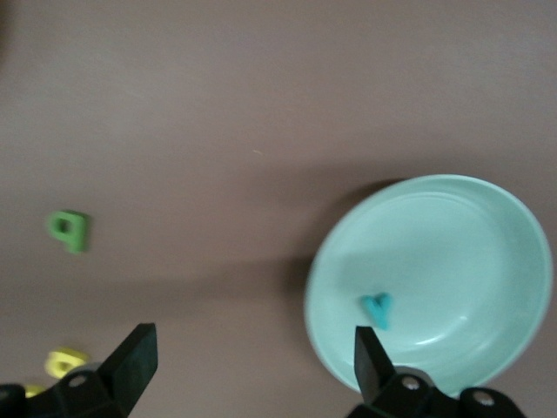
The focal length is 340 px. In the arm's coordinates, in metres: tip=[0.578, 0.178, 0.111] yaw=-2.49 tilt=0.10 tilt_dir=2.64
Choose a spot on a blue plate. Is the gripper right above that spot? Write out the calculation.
Blue plate: at (438, 261)
Going straight down, the gripper lands at: (260, 254)
Offset right in the picture ~ 0.148 m
Offset up in the picture ~ -0.010 m
Picture right, in the arm's axes = (cos(yaw), sin(yaw)) = (cos(-2.49), sin(-2.49)) = (-0.795, -0.606)
Picture up, in the arm's axes = (-sin(yaw), cos(yaw)) = (0.606, -0.795)
Move = offset right * picture right + offset up * picture up = 0.148 * (-0.795, -0.606) + (-0.010) * (0.606, -0.795) = (-0.124, -0.082) m
Target = tip + move = (0.578, 0.178) + (-0.124, -0.082) = (0.454, 0.096) m
Length of the move = sqrt((-0.124)**2 + (-0.082)**2) = 0.149 m
Lined up (within 0.02 m)? 0.149 >= 0.02, so no
